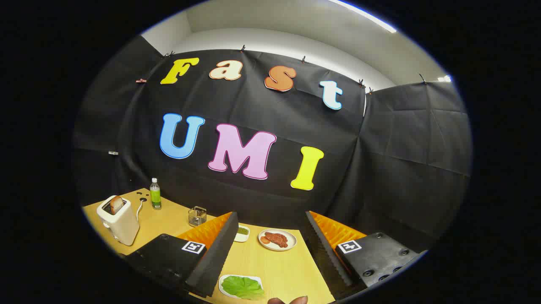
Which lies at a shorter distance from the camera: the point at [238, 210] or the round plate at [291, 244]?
The round plate at [291, 244].
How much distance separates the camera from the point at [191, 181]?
73.6 cm.
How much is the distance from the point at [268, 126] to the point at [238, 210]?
61.6 cm.
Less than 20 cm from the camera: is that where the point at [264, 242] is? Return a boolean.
False
